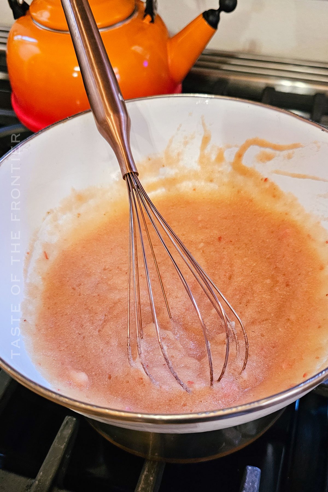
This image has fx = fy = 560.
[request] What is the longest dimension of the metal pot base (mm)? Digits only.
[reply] 140
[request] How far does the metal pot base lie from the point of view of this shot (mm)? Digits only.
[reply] 432
